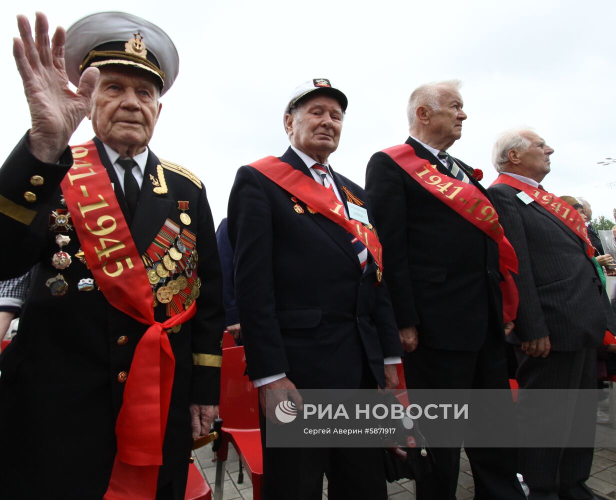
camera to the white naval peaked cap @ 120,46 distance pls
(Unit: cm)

approximately 152.7 cm

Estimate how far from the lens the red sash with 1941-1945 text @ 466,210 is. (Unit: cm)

approximately 204.6 cm

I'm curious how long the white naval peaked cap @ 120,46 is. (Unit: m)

approximately 0.295 m

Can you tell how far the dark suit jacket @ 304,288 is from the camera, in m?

approximately 1.664 m

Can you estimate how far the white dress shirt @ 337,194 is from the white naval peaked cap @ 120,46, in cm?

approximately 77.5 cm

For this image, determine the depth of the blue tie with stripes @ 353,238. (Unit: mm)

approximately 1787 mm

